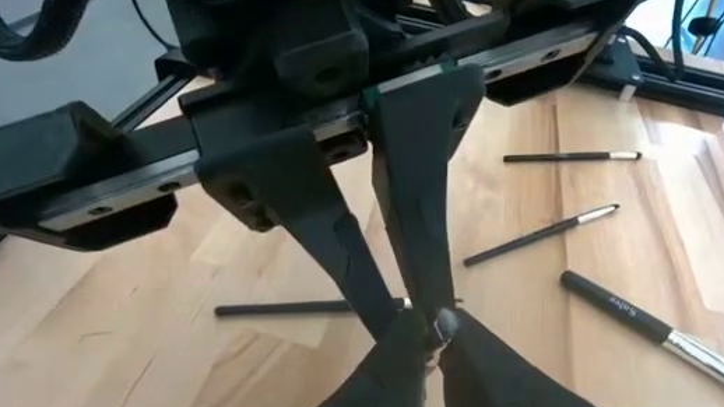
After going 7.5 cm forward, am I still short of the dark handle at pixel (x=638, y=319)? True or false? True.
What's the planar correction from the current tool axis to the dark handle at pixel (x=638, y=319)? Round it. Right by 14 cm / down by 8 cm.
